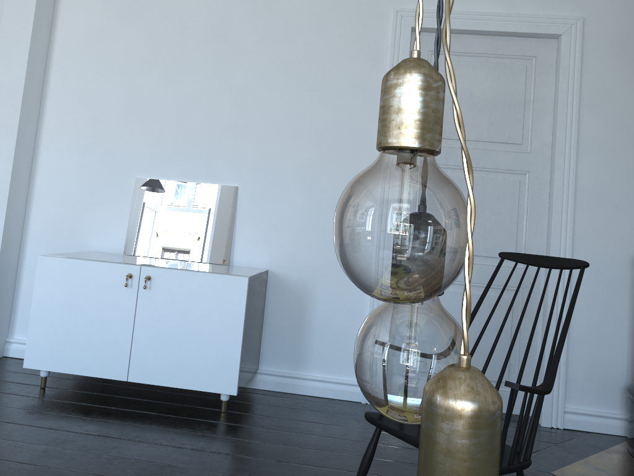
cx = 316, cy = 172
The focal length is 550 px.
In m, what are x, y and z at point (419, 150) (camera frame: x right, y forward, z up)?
(0.05, 0.29, 0.01)

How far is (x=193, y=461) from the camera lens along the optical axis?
2.32m

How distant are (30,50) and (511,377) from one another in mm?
3686

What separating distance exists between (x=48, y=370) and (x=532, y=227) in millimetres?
2914

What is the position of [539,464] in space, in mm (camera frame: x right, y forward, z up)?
(1069, 2617, -1398)

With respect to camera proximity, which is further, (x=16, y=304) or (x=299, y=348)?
(x=16, y=304)

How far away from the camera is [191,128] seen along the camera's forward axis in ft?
11.8

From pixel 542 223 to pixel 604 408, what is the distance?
3.64ft

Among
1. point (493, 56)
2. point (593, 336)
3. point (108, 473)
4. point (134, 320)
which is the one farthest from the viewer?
point (493, 56)

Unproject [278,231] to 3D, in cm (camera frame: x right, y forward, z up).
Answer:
(-24, 347, -37)

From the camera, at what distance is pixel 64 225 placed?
363 cm

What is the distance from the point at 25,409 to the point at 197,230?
131cm

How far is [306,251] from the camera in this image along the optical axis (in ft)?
11.3

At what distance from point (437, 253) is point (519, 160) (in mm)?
3376

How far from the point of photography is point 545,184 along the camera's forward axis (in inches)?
133

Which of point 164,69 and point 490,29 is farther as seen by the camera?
point 164,69

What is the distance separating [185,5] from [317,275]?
201 centimetres

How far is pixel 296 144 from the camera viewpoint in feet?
11.5

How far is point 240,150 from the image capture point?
3554mm

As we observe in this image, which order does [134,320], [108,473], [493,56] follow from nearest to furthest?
[108,473] < [134,320] < [493,56]

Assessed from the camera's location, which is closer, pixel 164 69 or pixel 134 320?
pixel 134 320

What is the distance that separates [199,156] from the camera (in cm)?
358

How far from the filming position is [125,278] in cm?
293
